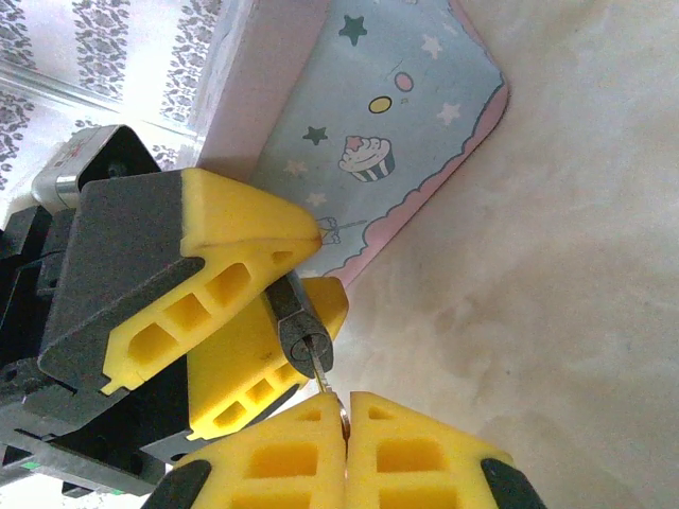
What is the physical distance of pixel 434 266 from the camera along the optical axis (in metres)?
0.134

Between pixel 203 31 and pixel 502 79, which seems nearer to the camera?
pixel 502 79

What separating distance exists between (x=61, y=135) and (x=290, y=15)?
32.51 inches

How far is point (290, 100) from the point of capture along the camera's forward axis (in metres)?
0.111

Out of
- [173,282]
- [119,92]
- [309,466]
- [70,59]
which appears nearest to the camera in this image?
[309,466]

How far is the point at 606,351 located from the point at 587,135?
0.050 metres

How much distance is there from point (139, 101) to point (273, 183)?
0.767 m

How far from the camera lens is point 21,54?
67.4 cm

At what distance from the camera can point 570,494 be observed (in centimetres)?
8.1

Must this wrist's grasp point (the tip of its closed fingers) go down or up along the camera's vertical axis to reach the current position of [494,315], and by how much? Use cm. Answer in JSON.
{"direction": "up", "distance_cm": 2.1}

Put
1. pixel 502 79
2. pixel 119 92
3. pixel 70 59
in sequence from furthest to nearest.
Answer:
pixel 119 92 > pixel 70 59 > pixel 502 79

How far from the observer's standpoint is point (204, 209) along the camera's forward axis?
99mm

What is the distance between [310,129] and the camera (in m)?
0.118

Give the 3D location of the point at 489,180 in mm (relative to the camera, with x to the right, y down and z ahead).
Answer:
(44, -23, 121)

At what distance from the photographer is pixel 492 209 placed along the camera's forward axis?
117 millimetres

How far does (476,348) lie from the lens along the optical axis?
11.1cm

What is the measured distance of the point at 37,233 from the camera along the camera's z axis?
132 mm

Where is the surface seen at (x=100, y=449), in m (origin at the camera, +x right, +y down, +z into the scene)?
(-0.070, 0.056, 0.121)

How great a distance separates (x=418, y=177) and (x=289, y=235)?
2.03 inches

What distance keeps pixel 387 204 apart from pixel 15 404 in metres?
0.115

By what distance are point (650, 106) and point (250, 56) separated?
89mm

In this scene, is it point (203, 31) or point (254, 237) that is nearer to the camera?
point (254, 237)

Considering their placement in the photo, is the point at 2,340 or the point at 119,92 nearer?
the point at 2,340

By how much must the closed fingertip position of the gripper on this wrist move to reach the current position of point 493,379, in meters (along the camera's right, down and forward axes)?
(0.038, -0.005, 0.010)

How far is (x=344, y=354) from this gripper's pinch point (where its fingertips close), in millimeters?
79

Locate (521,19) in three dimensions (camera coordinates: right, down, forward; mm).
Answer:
(55, -72, 125)

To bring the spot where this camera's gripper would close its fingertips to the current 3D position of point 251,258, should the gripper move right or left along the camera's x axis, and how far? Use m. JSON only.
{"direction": "left", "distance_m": 0.022}
